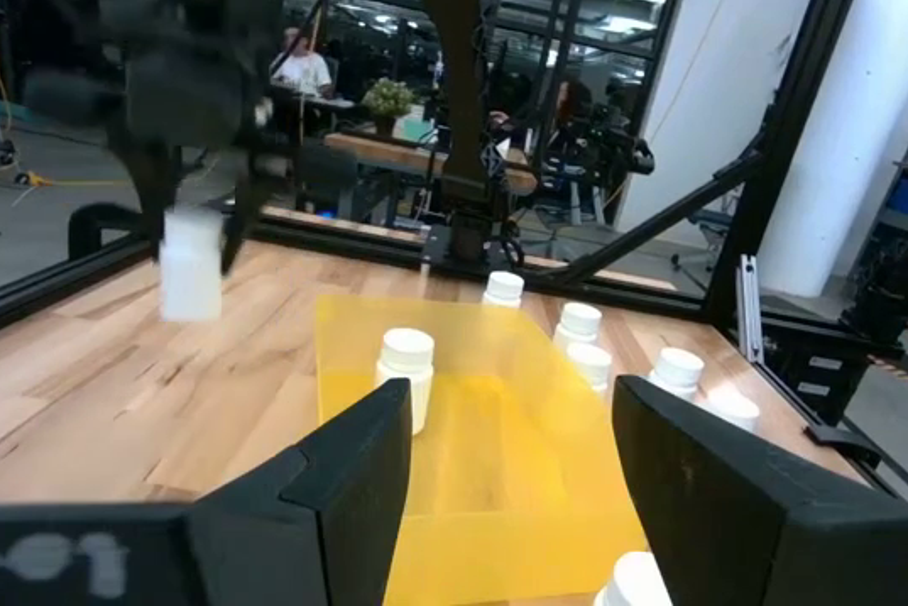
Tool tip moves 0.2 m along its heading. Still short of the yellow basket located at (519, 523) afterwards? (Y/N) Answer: N
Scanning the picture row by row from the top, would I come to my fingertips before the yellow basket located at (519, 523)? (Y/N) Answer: Y.
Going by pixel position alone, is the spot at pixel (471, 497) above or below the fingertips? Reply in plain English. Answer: The spot at pixel (471, 497) appears below the fingertips in the picture.
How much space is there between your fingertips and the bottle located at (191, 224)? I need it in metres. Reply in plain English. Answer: 0.301 m in a straight line.
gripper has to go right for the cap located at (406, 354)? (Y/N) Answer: N
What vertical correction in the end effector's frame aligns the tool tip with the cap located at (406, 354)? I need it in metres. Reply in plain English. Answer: It's 0.100 m down in the gripper's frame.
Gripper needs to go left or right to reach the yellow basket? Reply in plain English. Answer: The yellow basket? right.
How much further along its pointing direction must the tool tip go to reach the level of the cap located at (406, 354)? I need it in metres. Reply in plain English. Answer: About 0.238 m along the axis.
